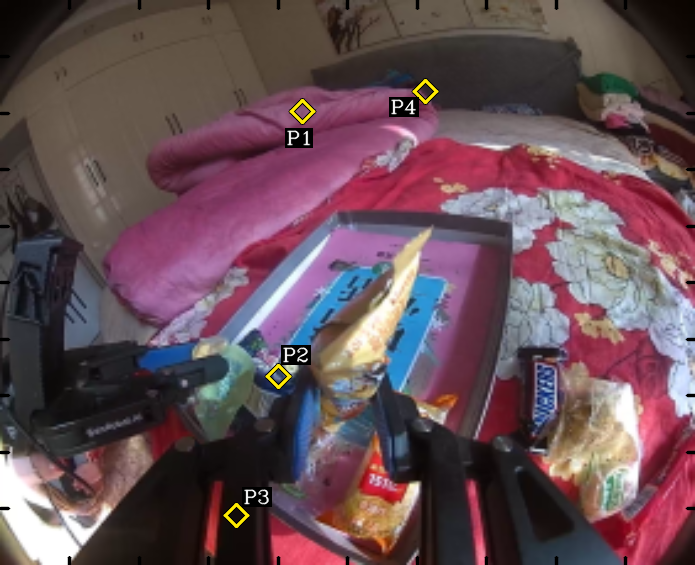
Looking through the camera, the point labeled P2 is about 7 inches away.
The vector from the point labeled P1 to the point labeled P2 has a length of 30 inches.
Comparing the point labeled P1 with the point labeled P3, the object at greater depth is the point labeled P1.
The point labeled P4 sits 55 inches from the camera.
